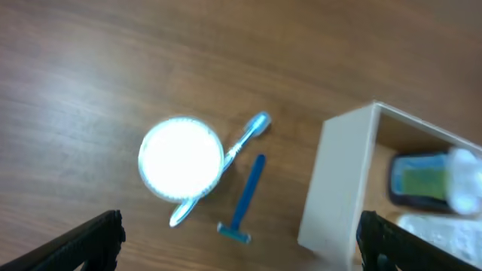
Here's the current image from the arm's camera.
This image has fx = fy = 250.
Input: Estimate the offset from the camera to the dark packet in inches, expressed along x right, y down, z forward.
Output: 9.4, 2.4, 13.1
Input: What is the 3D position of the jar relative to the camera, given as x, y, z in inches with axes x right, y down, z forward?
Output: -2.2, 0.9, 9.2
